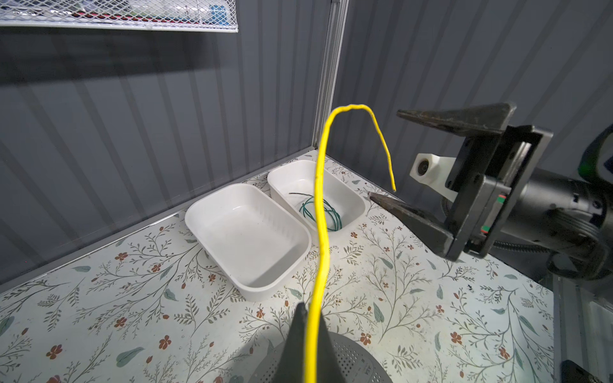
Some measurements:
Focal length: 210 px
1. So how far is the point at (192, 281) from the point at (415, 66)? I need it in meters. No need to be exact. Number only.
0.67
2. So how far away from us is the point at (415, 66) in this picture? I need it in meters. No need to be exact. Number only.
0.54
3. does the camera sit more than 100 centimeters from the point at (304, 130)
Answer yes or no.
No
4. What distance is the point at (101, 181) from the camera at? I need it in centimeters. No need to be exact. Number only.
41
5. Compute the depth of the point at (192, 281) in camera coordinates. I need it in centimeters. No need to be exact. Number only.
40
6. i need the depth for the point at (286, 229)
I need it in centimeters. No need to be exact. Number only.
47
